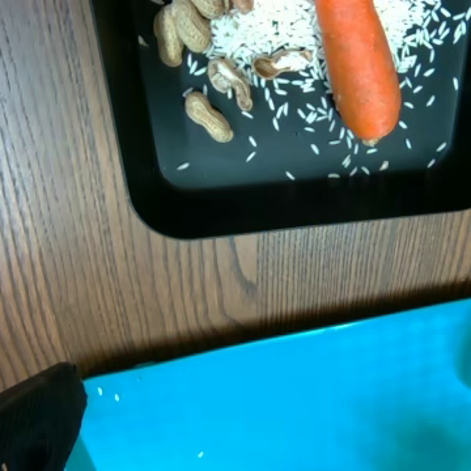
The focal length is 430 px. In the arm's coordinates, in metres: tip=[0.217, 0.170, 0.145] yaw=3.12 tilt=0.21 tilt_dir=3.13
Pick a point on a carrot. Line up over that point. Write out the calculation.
Carrot: pixel (359, 56)
Going straight down, the gripper lands at: (226, 178)
Offset right in the image ≈ 0.059 m
Offset up in the image ≈ 0.061 m
Image right, in the arm's axes = (cos(yaw), sin(yaw)) = (cos(3.12), sin(3.12)) = (-1.000, 0.022)
Image up, in the arm's axes = (-sin(yaw), cos(yaw)) = (-0.022, -1.000)
Move = offset right · image right + offset up · image up = 0.059 · (-1.000, 0.022) + 0.061 · (-0.022, -1.000) = (-0.060, -0.060) m
New position = tip + move = (0.217, 0.170) + (-0.060, -0.060) = (0.157, 0.110) m
Distance to move = √((-0.060)² + (-0.060)²) = 0.085 m
Lined up already (within 0.02 m)? 0.085 ≥ 0.02, so no
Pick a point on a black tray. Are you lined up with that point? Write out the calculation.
Black tray: pixel (230, 196)
Going straight down, the gripper lands at: (226, 178)
Offset right in the image ≈ 0.001 m
Offset up in the image ≈ -0.010 m
Image right, in the arm's axes = (cos(yaw), sin(yaw)) = (cos(3.12), sin(3.12)) = (-1.000, 0.022)
Image up, in the arm's axes = (-sin(yaw), cos(yaw)) = (-0.022, -1.000)
Move = offset right · image right + offset up · image up = 0.001 · (-1.000, 0.022) + (-0.010) · (-0.022, -1.000) = (-0.001, 0.010) m
New position = tip + move = (0.217, 0.170) + (-0.001, 0.010) = (0.216, 0.180) m
Distance to move = √((-0.001)² + 0.010²) = 0.010 m
Lined up (within 0.02 m)? 0.010 < 0.02, so yes
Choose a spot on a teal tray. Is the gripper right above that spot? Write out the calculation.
Teal tray: pixel (347, 397)
Going straight down, the gripper lands at: (226, 178)
Offset right in the image ≈ 0.082 m
Offset up in the image ≈ -0.178 m
Image right, in the arm's axes = (cos(yaw), sin(yaw)) = (cos(3.12), sin(3.12)) = (-1.000, 0.022)
Image up, in the arm's axes = (-sin(yaw), cos(yaw)) = (-0.022, -1.000)
Move = offset right · image right + offset up · image up = 0.082 · (-1.000, 0.022) + (-0.178) · (-0.022, -1.000) = (-0.078, 0.180) m
New position = tip + move = (0.217, 0.170) + (-0.078, 0.180) = (0.139, 0.350) m
Distance to move = √((-0.078)² + 0.180²) = 0.196 m
Lined up (within 0.02 m)? 0.196 ≥ 0.02, so no
